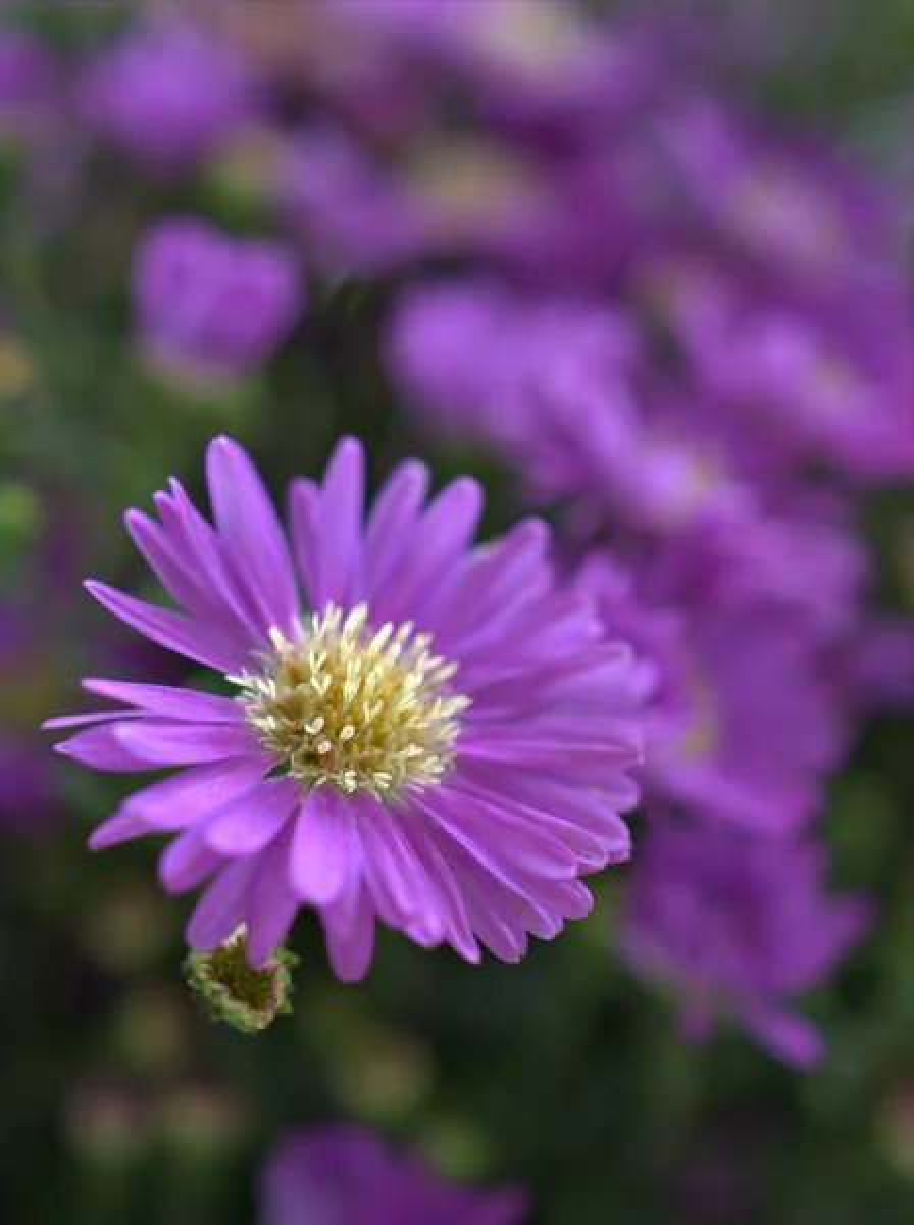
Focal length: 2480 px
gripper opening for the magenta petal seen at (251,533): 3mm
gripper opening for the purple aster flower seen at (368,717): 33mm
closer to camera (the unopened bud seen at (241,985) vs the flower disc florets seen at (353,705)): the unopened bud
estimated width of the flower disc florets seen at (353,705): 13mm
